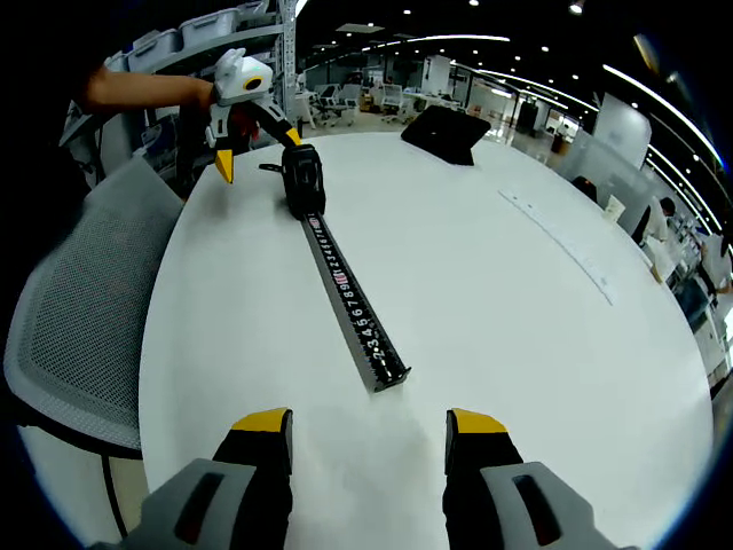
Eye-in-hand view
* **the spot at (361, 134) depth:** 23.3 in
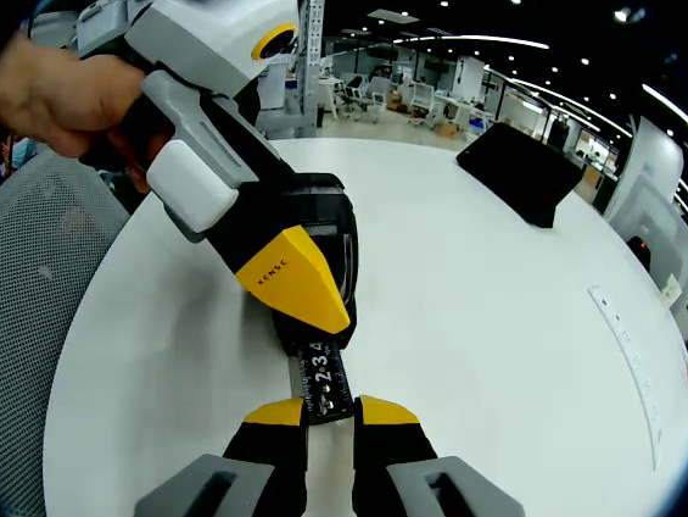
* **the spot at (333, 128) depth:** 118.2 in
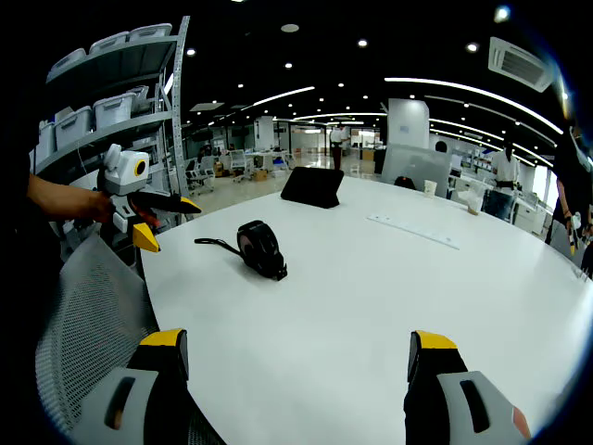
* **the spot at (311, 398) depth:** 5.9 in
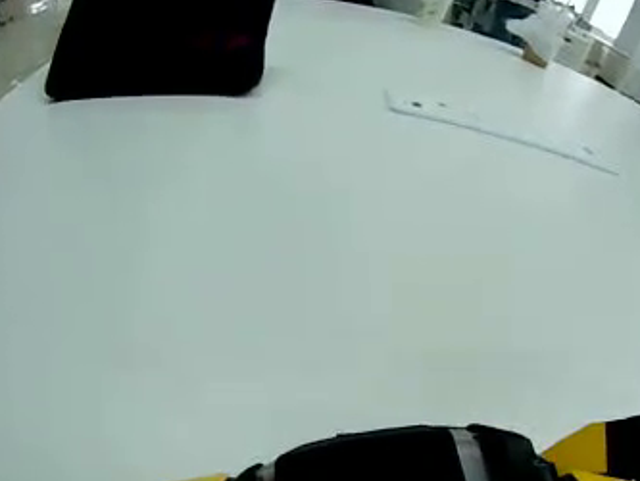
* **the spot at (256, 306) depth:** 7.9 in
